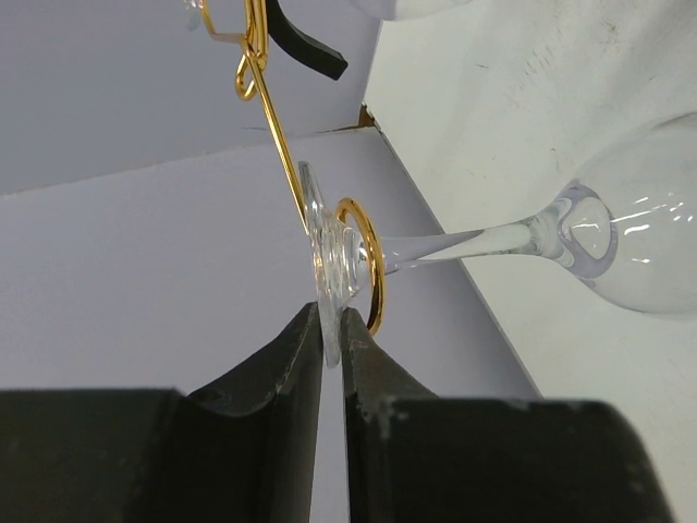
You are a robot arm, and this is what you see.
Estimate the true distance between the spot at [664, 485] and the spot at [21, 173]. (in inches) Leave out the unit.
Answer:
29.3
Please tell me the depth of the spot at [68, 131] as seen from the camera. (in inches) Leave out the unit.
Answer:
19.9
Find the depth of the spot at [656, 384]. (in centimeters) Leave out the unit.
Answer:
33.0
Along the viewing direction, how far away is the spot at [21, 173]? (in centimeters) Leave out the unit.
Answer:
52.2
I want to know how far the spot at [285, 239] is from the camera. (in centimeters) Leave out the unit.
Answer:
57.4
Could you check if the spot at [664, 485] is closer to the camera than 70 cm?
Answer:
Yes.
